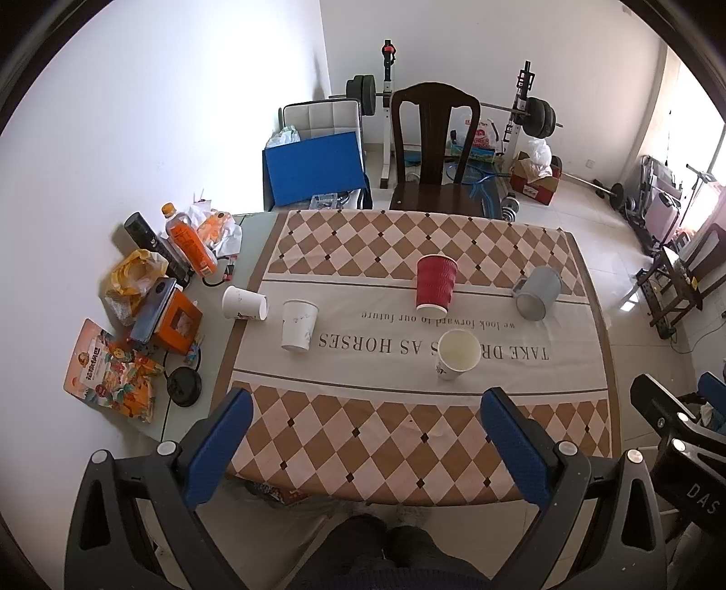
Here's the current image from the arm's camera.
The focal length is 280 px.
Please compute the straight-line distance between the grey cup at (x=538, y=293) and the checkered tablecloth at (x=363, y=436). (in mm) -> 439
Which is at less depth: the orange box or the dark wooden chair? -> orange box
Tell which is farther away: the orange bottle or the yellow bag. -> orange bottle
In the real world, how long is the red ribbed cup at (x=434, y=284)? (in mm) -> 129
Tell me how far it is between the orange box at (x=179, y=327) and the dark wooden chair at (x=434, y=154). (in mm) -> 1279
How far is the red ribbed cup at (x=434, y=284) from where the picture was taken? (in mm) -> 526
